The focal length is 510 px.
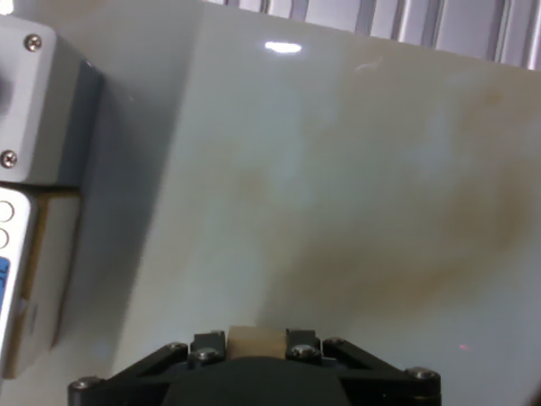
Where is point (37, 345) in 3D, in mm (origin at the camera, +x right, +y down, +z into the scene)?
(-120, 73, 262)

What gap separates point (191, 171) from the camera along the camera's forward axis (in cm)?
29.2

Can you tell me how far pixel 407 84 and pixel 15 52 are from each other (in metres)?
0.206

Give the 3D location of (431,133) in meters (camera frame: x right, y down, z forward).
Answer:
(0.093, -0.040, 0.298)

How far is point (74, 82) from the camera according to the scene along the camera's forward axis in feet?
0.825

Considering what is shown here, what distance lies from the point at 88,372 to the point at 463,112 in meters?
0.262

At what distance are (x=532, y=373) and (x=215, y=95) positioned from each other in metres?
0.243

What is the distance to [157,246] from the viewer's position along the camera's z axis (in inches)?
11.46

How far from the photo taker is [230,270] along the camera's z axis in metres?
0.292

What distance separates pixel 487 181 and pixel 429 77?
0.226 feet

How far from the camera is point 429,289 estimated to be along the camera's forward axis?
0.973 ft

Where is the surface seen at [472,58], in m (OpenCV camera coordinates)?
(0.118, -0.085, 0.300)

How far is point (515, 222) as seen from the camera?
0.981ft

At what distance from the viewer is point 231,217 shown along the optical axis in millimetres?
293

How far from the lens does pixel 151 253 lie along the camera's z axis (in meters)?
0.291

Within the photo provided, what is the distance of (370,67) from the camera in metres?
0.297

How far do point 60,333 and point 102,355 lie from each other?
0.027 m

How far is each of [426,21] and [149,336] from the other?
9.59 inches
